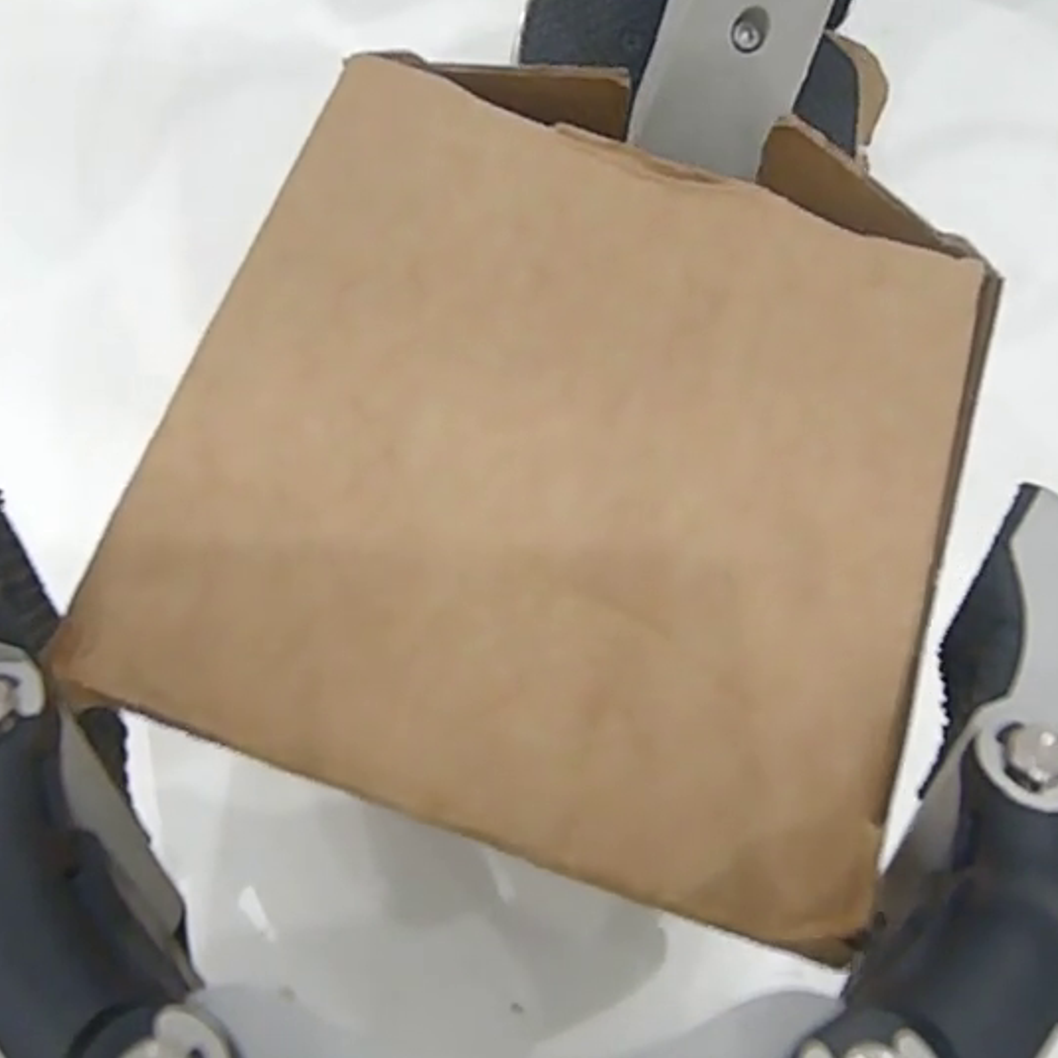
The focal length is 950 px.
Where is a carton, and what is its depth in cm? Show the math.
Pixel: (538, 503)
Opposite edges: (208, 329), (932, 593)
Size in pixels = sqrt((932 - 208)^2 + (593 - 329)^2) = 771 px
Real size ≈ 7.9 cm
Depth = focal length * real size / size in pixels = 950 * 7.9 / 771 = 9.7 cm
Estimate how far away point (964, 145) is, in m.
0.218
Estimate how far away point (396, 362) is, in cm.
9.8
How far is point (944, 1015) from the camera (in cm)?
6.5
